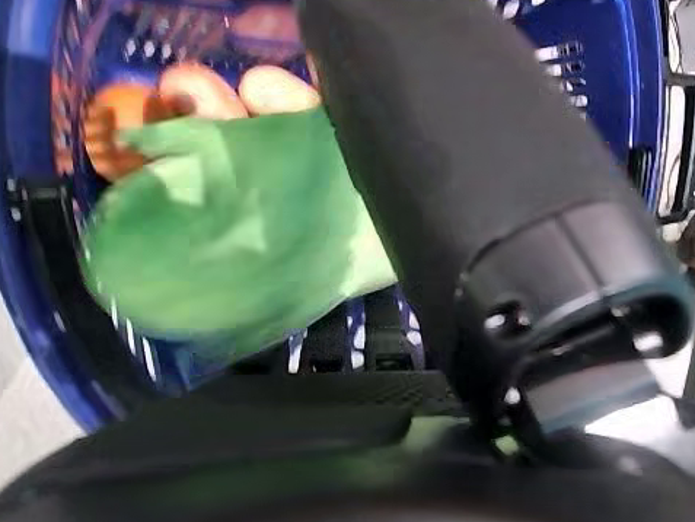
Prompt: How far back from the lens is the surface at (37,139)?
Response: 141mm

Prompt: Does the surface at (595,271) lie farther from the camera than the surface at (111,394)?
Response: Nope

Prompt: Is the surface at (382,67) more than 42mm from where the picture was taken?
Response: Yep

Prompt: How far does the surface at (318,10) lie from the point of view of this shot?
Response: 82mm

